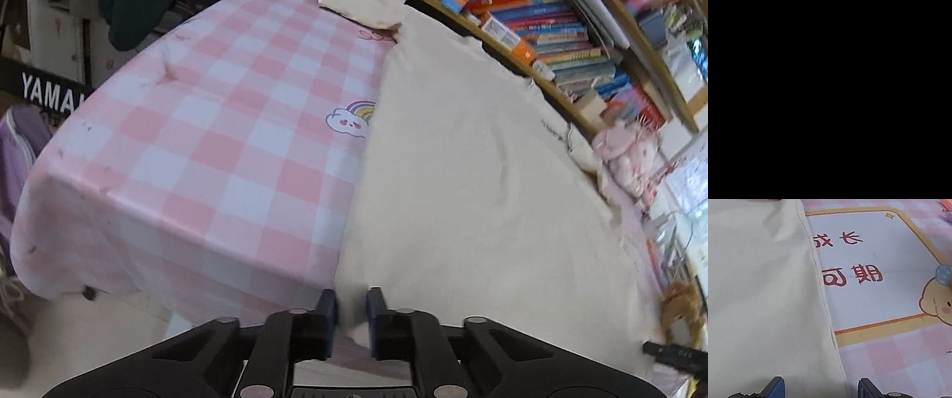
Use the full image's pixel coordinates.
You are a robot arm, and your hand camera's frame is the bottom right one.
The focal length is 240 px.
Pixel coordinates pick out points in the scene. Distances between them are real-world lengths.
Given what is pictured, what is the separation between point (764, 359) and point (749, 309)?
5.2 cm

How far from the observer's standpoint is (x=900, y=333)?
195 mm

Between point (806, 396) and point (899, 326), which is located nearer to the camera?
point (806, 396)

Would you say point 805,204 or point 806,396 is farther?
point 805,204

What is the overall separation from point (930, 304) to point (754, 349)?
0.163m

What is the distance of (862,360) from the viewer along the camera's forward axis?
0.578 ft

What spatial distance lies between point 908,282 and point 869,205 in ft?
0.541

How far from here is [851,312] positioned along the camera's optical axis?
206 millimetres

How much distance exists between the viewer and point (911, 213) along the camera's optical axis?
343 millimetres

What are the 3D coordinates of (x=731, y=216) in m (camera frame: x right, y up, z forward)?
(-0.136, 0.118, 0.310)

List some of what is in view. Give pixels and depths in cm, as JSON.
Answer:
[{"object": "worktop", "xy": [925, 356], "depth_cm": 18.1}]

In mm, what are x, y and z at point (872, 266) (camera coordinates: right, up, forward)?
(45, 34, 249)

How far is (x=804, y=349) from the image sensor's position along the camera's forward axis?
18.0 centimetres

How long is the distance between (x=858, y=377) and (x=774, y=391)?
0.253ft

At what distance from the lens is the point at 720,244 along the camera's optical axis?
0.266 metres

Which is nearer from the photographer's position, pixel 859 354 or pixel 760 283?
pixel 859 354

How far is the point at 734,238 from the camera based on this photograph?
27.3cm

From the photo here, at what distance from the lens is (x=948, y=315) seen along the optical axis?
8.32 inches
